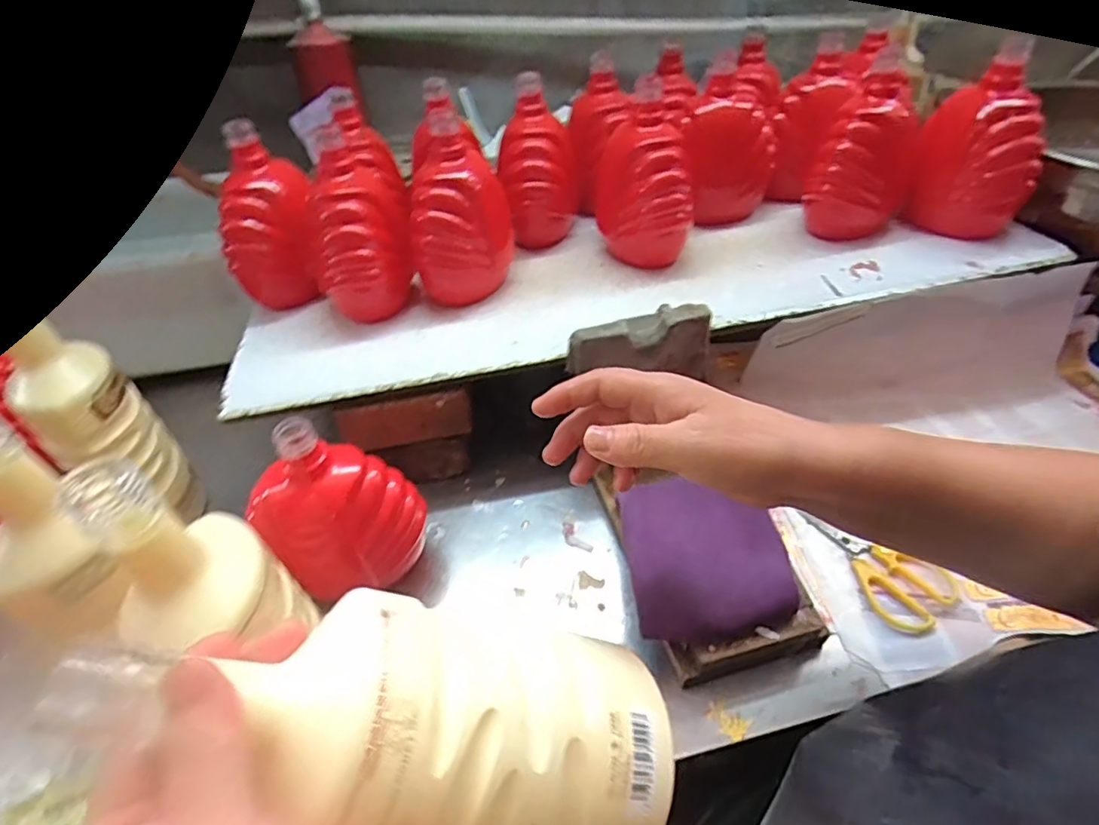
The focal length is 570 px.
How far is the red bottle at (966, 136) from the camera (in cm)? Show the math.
Edges: (1011, 33), (974, 240)
Real span ≈ 22.4 cm
Span in the image = sqrt((1011 - 974)^2 + (240 - 33)^2) = 210 px
Depth = focal length * real span / span in the image = 570 * 22.4 / 210 = 60.8 cm
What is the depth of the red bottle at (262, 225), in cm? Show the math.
Edges: (250, 120), (265, 307)
Real span ≈ 18.6 cm
Span in the image = sqrt((265 - 250)^2 + (307 - 120)^2) = 188 px
Depth = focal length * real span / span in the image = 570 * 18.6 / 188 = 56.4 cm
